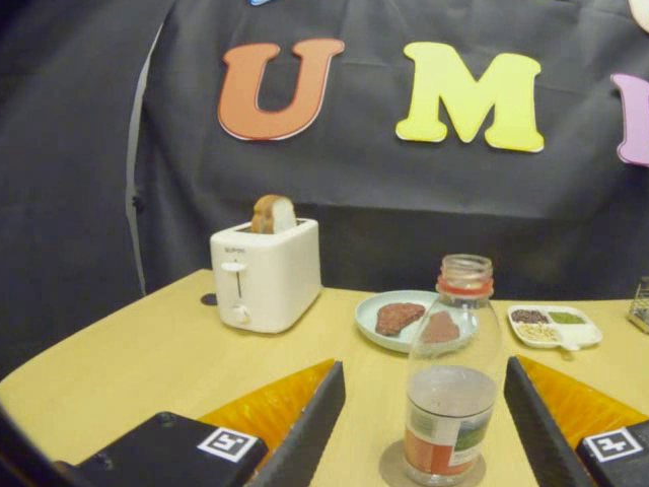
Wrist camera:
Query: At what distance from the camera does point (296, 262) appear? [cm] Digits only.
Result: 54.1
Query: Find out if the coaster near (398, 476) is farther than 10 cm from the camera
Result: Yes.
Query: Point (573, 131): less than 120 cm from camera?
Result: Yes.
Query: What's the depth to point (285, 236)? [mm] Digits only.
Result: 505
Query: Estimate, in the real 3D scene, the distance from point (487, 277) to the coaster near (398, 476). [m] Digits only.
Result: 0.229
